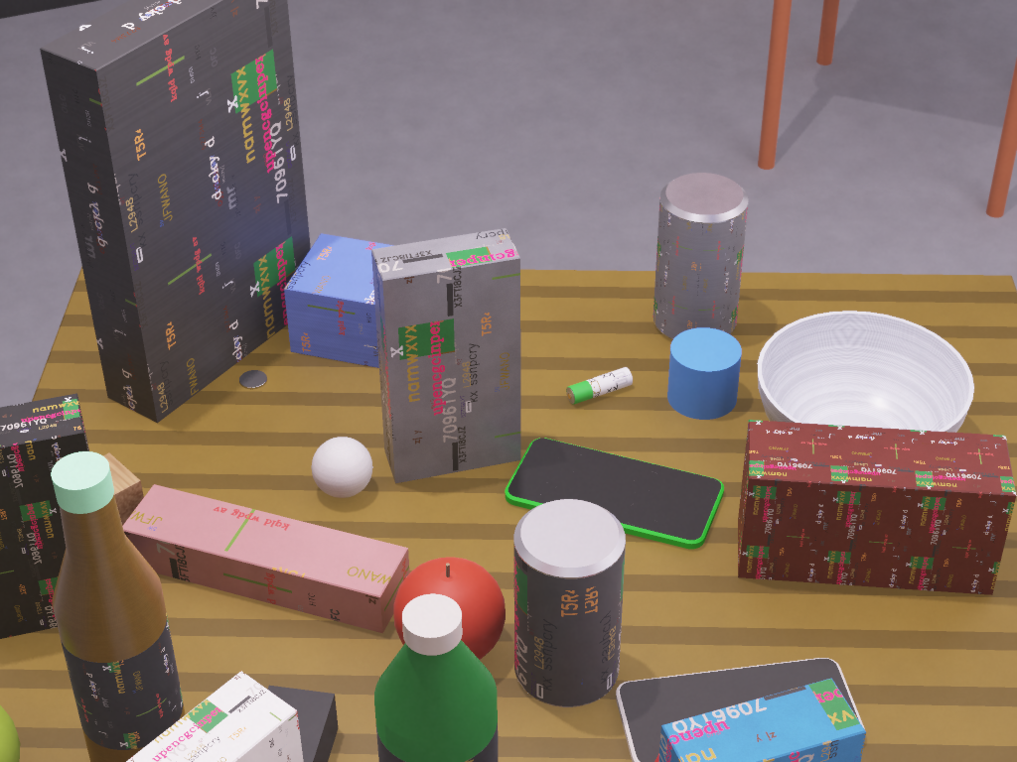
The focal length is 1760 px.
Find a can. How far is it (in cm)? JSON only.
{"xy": [699, 254], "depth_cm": 131.5}
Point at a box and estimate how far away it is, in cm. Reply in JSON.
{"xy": [269, 557], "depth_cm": 114.7}
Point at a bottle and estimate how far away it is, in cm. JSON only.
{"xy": [435, 692], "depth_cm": 89.2}
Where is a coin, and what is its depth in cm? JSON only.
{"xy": [252, 379], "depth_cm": 134.2}
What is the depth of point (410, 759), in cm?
91.0
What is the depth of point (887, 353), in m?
1.305
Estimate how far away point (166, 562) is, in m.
1.173
